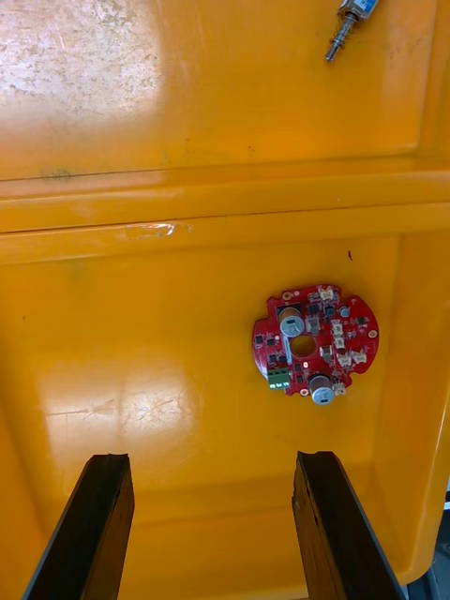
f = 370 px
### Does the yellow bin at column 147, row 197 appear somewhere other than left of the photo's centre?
No.

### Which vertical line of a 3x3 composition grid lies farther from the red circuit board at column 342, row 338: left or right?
Left.

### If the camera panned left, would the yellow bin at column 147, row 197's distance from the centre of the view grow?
No.

